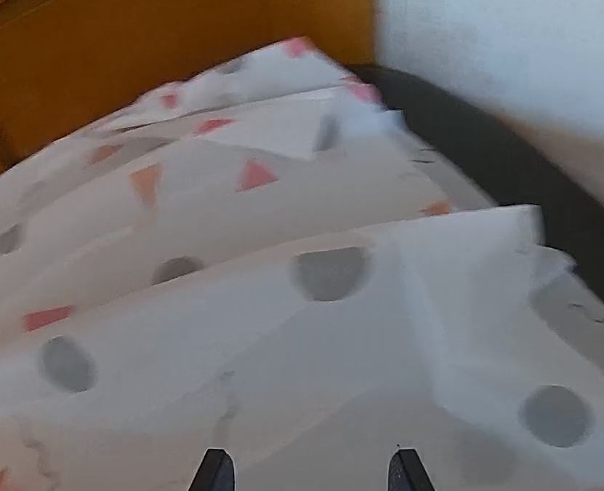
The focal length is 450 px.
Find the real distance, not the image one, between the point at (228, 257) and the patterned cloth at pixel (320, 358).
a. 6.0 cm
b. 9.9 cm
b. 9.9 cm
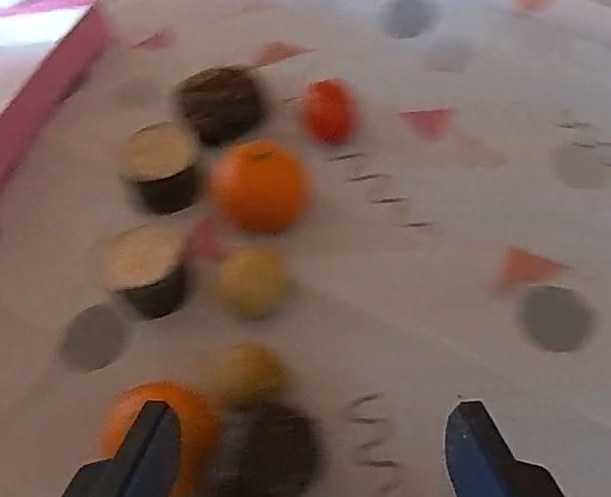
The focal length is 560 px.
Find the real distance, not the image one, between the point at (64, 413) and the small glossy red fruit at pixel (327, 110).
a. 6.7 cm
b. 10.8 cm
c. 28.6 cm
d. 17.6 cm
d. 17.6 cm
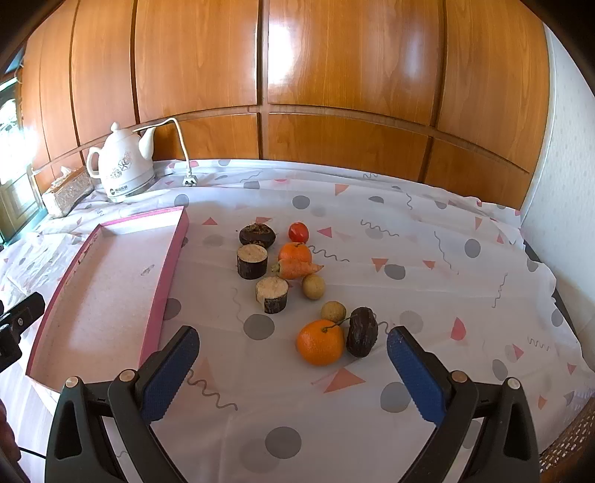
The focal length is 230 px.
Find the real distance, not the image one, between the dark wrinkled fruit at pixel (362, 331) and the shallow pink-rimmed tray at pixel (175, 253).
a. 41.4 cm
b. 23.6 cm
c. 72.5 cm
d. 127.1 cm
b. 23.6 cm
